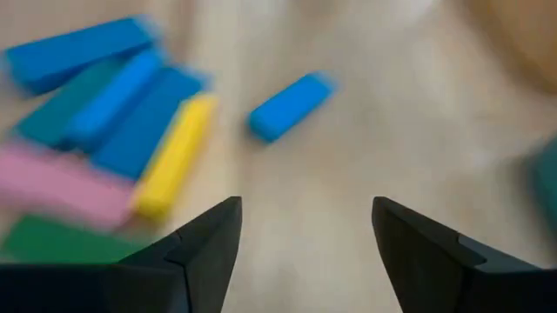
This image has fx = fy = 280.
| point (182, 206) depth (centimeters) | 17 |
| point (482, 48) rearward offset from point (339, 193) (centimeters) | 15 |
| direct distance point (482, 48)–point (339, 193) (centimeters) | 31 |
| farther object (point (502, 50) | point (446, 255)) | point (502, 50) |
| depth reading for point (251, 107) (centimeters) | 22 |
